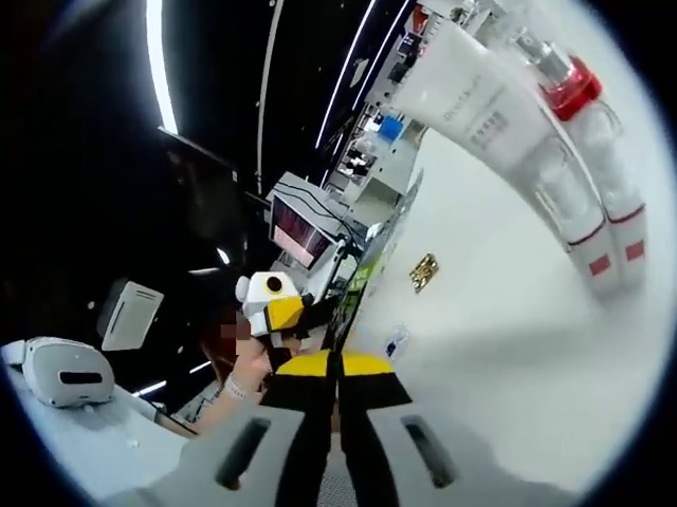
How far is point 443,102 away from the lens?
0.08 metres

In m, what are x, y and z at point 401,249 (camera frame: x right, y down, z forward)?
(0.163, -0.007, 0.543)

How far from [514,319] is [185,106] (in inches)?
114.73

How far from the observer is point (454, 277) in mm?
278

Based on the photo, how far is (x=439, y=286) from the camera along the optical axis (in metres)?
0.30

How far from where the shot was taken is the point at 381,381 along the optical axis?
79mm

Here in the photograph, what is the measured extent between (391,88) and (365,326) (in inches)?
233.97

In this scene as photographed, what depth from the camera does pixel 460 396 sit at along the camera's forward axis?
154mm

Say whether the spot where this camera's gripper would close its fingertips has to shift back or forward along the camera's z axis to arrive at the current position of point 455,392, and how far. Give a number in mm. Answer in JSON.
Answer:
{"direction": "forward", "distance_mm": 37}

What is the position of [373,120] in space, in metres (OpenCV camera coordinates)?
(1.018, -3.592, 5.250)

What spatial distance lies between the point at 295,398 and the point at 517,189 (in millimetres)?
145

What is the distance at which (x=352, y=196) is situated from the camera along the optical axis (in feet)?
12.80

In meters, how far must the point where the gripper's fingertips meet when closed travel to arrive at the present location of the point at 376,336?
0.32

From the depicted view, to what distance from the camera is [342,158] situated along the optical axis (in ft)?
19.10

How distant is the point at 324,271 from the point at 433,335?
1.442ft

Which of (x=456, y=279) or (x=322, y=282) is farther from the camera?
(x=322, y=282)

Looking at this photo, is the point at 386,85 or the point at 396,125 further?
the point at 386,85

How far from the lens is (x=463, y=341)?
198mm

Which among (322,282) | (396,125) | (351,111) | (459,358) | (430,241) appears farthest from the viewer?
(351,111)

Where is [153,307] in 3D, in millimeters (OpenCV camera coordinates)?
(-2352, 715, 2088)

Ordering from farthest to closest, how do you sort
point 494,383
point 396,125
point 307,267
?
point 396,125
point 307,267
point 494,383

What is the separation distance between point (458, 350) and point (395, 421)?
19.4 centimetres

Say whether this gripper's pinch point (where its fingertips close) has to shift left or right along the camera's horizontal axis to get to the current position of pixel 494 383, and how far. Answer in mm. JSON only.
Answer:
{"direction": "right", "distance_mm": 123}

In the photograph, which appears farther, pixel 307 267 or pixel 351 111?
pixel 351 111

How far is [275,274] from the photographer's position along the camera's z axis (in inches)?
11.94

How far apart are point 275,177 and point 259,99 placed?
7.591 feet

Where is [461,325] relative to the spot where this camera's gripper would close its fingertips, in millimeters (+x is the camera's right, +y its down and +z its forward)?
(131, 28, 87)
